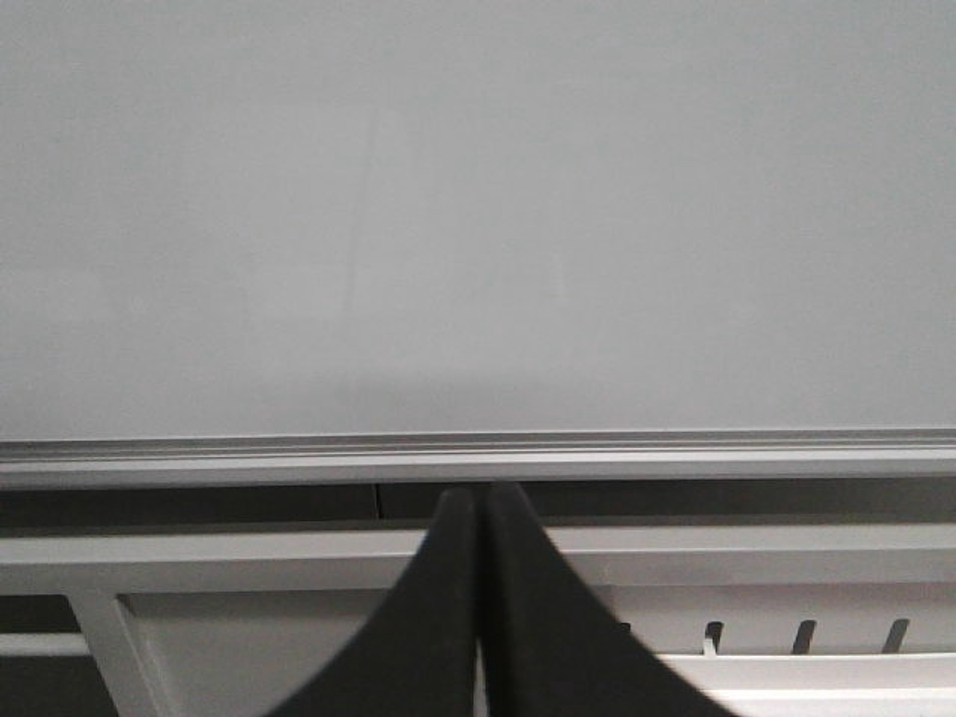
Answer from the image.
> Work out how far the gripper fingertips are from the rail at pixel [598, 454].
15.1cm
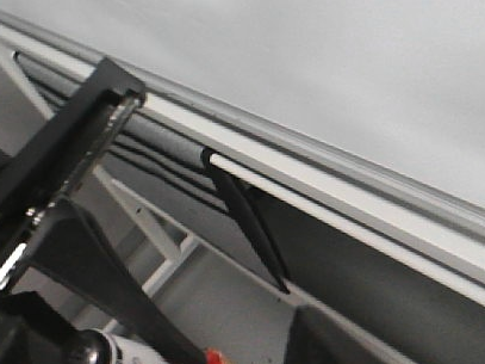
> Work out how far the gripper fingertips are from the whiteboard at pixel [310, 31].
20.9cm
